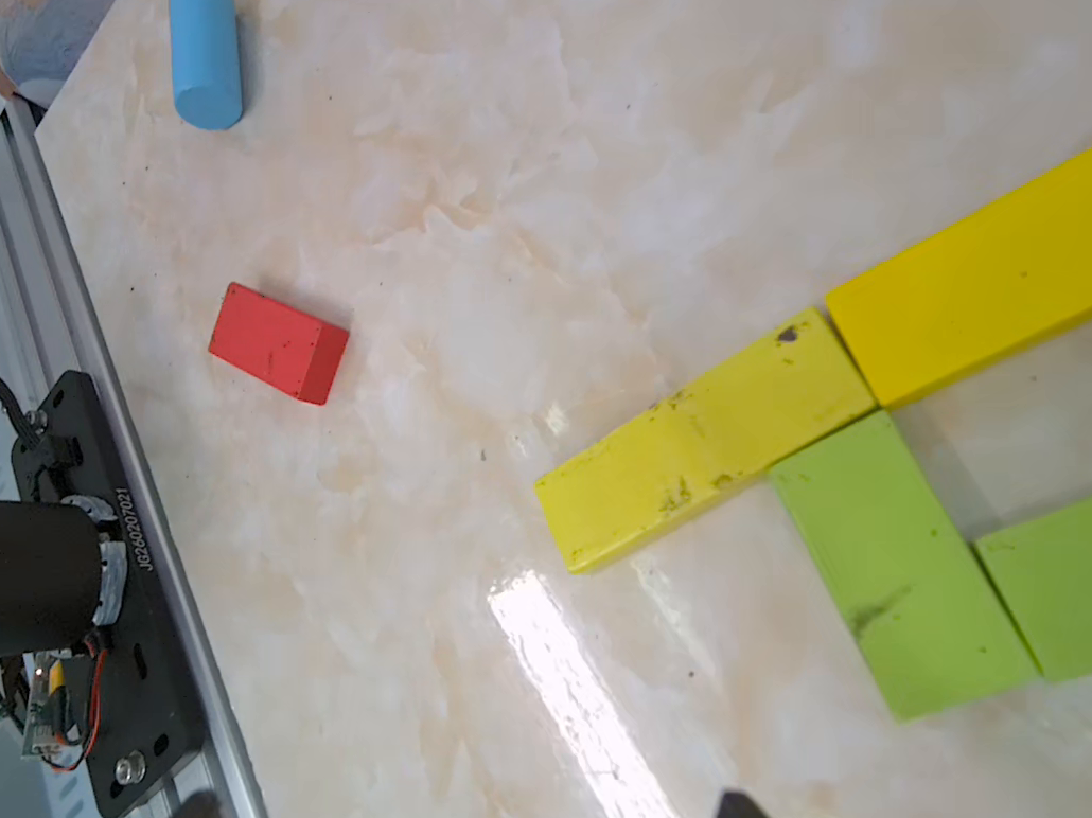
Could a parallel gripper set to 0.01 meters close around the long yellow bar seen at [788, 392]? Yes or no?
No
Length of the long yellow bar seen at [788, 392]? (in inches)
3.5 inches
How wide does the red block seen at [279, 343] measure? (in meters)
0.029 meters
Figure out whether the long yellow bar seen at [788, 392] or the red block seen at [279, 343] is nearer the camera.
The long yellow bar
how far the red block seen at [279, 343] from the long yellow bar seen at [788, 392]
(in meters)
0.187 meters
